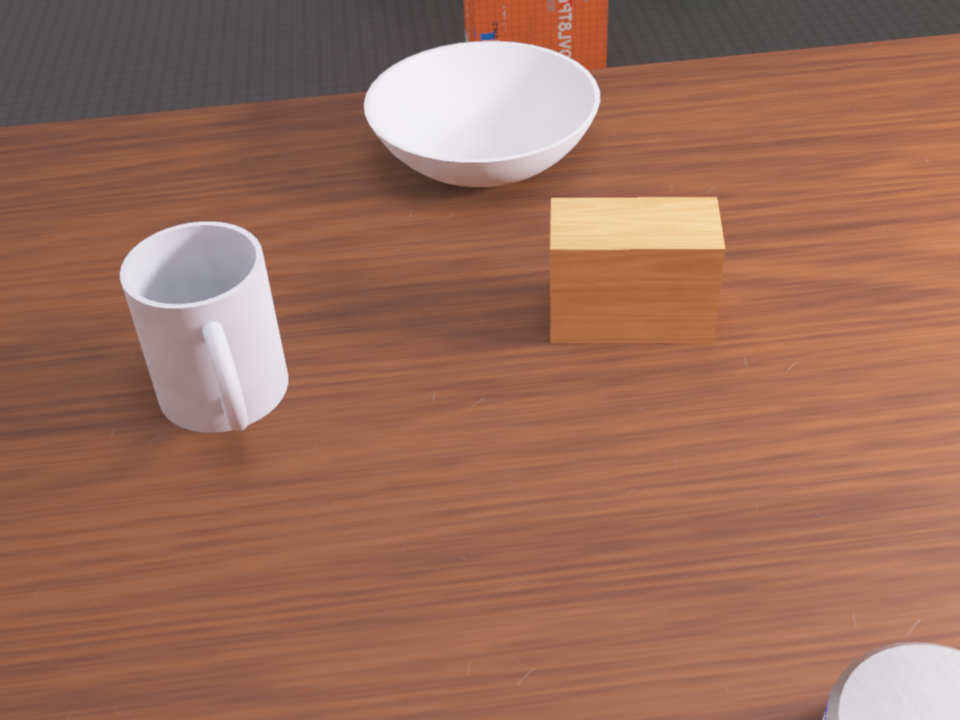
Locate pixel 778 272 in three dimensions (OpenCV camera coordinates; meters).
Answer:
(0.181, -0.053, 0.726)

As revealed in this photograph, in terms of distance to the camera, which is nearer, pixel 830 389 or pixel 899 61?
pixel 830 389

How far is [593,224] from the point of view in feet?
2.15

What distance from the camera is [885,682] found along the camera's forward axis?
476mm

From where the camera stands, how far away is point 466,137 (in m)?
0.85

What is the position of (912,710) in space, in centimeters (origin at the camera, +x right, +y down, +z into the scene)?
(16.8, 13.6, 46.6)

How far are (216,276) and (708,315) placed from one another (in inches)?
10.79

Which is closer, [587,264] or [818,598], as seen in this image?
[818,598]

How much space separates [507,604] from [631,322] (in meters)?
0.19

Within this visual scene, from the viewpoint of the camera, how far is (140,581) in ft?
1.88

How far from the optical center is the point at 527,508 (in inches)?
23.49

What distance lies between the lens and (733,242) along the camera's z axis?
751 mm

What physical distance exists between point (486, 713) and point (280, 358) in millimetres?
236

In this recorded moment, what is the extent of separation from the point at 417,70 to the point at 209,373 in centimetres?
33.2

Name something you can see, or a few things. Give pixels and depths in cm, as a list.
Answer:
- bowl [482,111]: 86.6 cm

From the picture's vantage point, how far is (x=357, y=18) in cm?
283.3

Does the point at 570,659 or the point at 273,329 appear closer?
the point at 570,659

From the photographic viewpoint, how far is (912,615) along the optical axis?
54.0 cm
